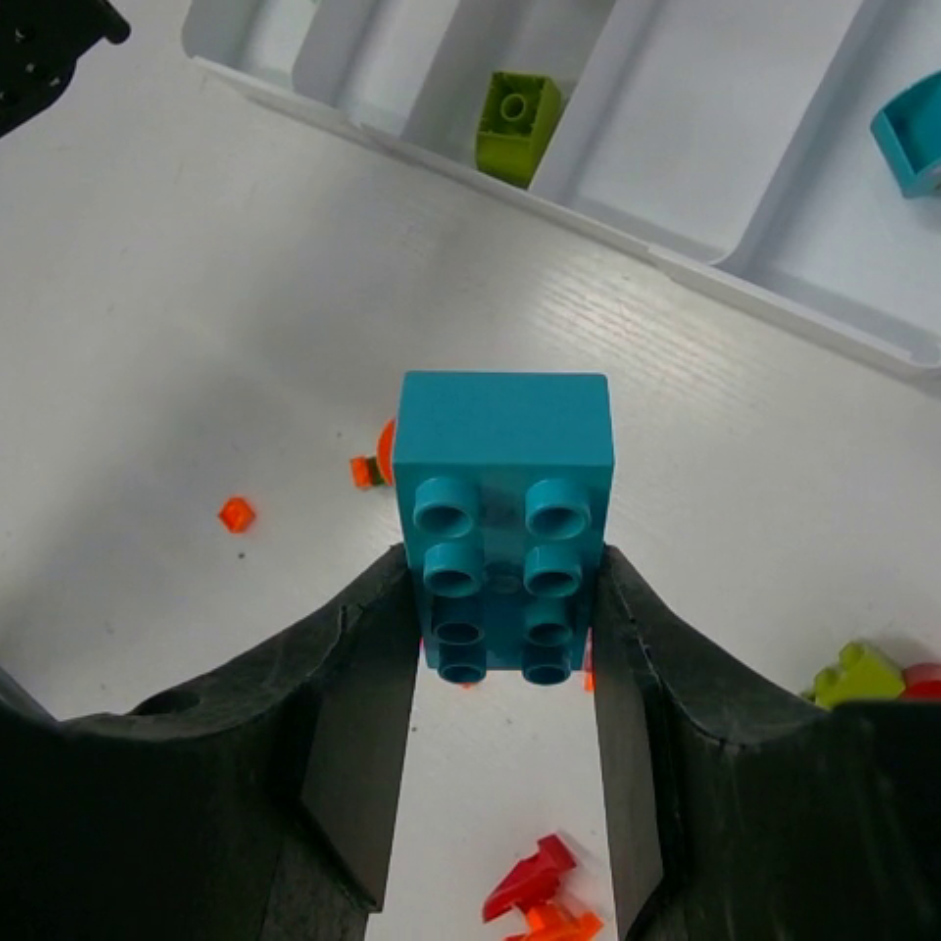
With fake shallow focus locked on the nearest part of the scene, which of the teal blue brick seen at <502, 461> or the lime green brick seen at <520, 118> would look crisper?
the teal blue brick

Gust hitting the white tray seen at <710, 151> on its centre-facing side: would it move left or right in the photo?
right

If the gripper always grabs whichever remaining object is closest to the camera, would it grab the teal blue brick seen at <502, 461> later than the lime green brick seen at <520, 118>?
no

